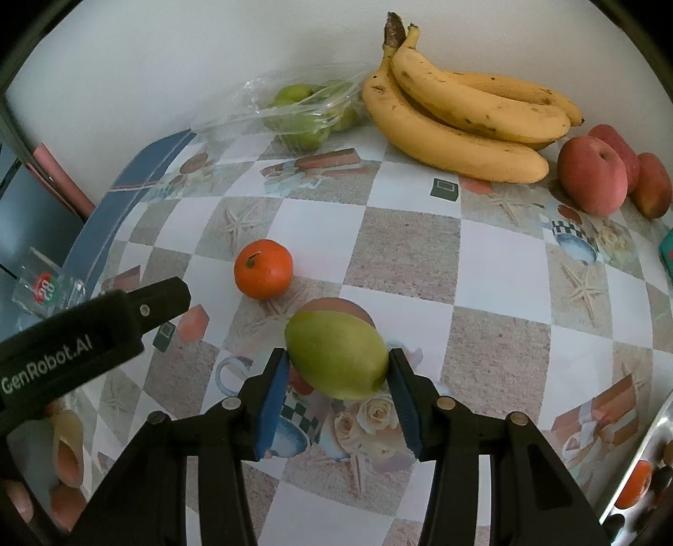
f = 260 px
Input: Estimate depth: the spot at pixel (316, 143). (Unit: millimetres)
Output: 214
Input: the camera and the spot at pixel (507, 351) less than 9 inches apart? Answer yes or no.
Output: Yes.
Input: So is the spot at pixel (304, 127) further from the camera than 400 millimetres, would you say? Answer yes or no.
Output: No.
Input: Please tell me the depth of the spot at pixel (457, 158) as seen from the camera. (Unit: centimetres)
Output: 16.1
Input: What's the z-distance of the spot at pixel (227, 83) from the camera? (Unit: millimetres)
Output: 280
